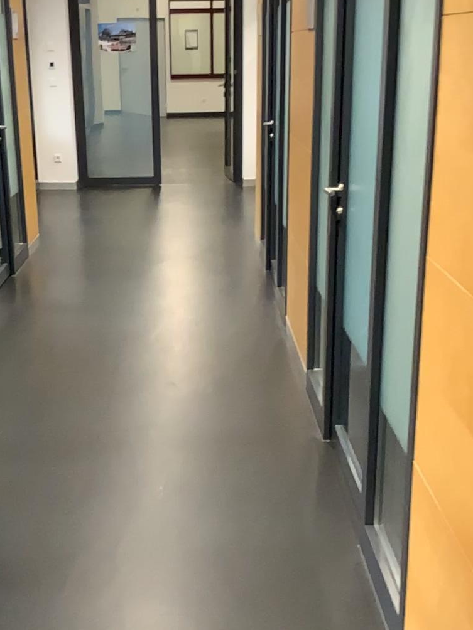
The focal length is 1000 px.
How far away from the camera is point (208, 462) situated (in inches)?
151

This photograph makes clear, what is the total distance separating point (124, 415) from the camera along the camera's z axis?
14.2ft

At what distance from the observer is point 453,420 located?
201cm

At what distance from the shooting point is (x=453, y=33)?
1998 mm

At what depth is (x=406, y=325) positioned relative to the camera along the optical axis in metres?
2.41

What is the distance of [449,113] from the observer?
2.05 meters

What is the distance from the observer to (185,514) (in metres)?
3.39

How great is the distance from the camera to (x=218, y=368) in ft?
16.2

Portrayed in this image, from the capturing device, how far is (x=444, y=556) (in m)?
2.10
